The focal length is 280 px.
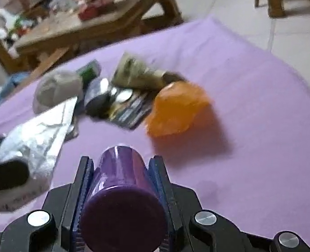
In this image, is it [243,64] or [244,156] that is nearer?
[244,156]

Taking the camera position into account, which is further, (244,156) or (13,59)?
(13,59)

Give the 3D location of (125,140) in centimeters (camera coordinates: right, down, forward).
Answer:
(-2.9, 1.5, 27.9)

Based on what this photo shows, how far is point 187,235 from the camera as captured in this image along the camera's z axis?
0.082 metres

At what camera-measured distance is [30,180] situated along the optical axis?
0.519ft

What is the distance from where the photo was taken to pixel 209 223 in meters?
0.082

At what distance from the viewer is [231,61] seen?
31.2 cm

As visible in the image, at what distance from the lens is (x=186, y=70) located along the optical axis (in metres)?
0.335

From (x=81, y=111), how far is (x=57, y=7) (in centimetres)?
266.0

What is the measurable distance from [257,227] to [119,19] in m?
1.646

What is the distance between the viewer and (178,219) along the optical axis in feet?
0.283

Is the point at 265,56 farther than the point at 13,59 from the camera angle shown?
No

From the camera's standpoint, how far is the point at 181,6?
101.11 inches

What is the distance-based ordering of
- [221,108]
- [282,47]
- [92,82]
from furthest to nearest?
[282,47], [92,82], [221,108]

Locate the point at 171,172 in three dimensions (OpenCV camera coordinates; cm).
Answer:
(1.4, 3.8, 22.8)

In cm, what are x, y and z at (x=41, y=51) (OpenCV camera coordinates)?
(-97.2, -64.5, 219.5)

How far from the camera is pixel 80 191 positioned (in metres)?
0.097

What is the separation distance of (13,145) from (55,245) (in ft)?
0.438

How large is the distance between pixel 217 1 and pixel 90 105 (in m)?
2.403

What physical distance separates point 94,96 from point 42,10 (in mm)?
3183

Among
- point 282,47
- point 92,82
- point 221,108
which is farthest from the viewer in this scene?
point 282,47

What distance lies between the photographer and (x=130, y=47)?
17.72 inches

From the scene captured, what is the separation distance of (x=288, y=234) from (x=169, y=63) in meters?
0.311
